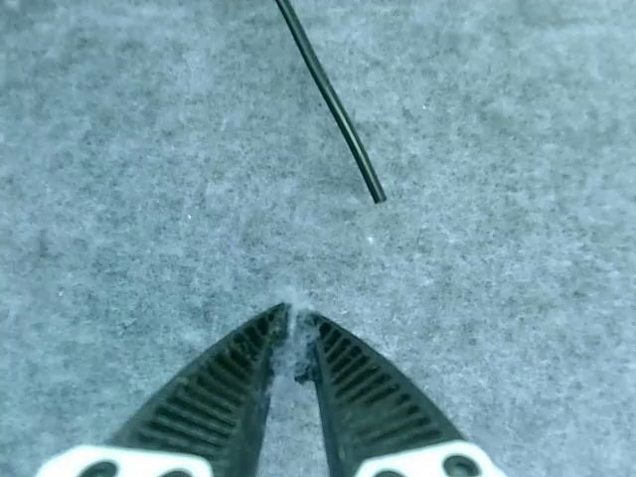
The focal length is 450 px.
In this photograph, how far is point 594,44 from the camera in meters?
0.158

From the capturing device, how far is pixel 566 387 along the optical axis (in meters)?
0.143

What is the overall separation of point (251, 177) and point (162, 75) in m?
0.049

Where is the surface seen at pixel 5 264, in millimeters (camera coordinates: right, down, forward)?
(-108, 9, 149)

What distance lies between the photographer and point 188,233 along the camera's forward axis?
5.94 inches

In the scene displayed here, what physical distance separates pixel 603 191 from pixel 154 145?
0.502 feet

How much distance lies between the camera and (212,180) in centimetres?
15.3

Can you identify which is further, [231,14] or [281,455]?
[231,14]

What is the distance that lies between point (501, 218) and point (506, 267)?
0.055 ft

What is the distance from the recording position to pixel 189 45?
159mm

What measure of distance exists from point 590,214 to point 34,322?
7.36 inches

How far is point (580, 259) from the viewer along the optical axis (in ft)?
0.485

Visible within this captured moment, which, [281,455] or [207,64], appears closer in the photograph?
[281,455]

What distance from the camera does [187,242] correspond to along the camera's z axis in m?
0.150

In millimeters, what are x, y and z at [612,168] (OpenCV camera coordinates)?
(96, -24, 152)

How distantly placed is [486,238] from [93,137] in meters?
0.138

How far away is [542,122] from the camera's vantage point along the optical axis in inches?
6.07

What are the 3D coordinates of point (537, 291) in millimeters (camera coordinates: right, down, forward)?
(68, 17, 147)

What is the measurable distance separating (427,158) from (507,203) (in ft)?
0.100

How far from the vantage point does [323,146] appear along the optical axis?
0.154 m
